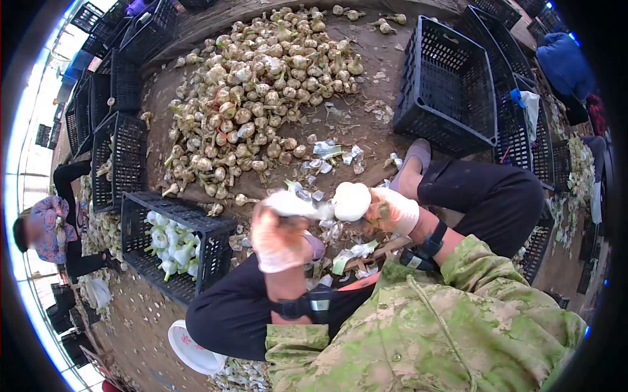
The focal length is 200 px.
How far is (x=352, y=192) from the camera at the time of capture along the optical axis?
0.993 feet

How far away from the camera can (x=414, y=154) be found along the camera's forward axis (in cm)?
57.9

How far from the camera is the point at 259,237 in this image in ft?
0.931

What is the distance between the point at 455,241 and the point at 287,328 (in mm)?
322

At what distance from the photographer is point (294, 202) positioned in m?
0.286

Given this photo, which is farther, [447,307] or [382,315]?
[382,315]

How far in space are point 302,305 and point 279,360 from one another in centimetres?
12.0

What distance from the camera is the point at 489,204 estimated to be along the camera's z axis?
0.912 feet

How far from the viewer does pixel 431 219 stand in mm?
301

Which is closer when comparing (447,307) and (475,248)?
(447,307)

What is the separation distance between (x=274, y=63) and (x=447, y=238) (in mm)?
664

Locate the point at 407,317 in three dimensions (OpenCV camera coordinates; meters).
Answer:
(0.122, 0.153, 0.198)

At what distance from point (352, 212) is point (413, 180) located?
1.070 ft

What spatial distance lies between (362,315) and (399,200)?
19.9cm

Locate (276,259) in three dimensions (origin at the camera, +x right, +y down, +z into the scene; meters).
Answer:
(-0.051, 0.092, 0.280)

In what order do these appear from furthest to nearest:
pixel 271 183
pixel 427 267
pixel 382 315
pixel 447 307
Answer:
pixel 271 183
pixel 427 267
pixel 382 315
pixel 447 307

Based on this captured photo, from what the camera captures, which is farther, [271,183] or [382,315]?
[271,183]

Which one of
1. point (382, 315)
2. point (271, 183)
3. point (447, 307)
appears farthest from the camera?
point (271, 183)

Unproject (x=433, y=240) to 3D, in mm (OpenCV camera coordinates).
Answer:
(209, 76, 294)

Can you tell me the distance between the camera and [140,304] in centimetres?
77.6

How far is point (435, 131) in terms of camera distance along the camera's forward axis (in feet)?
1.691

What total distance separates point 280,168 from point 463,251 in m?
0.589

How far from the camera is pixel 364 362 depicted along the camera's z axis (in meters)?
0.176
